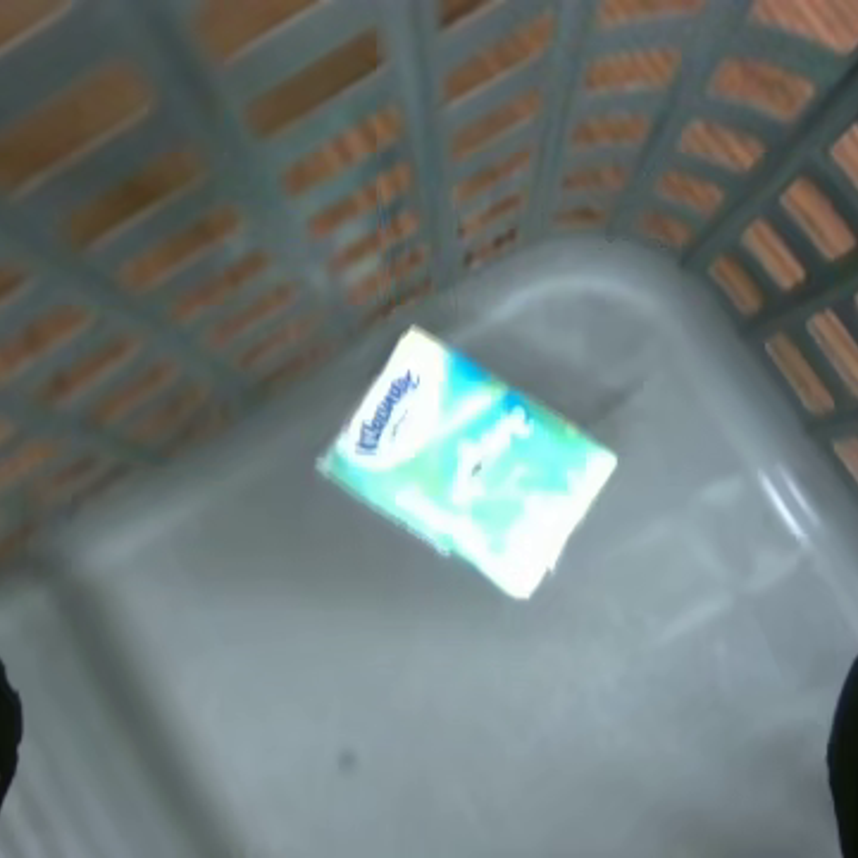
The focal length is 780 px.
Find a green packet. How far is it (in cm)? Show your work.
Pixel: (458, 456)
Edge pixels: (364, 398), (574, 530)
Size in pixels = √((574 - 364)² + (530 - 398)²) = 248 px
Actual size ≈ 7.2 cm
Depth = focal length × actual size / size in pixels = 780 × 7.2 / 248 = 22.6 cm
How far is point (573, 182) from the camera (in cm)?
21.2
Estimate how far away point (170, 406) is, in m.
0.215
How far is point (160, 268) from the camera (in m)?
0.152
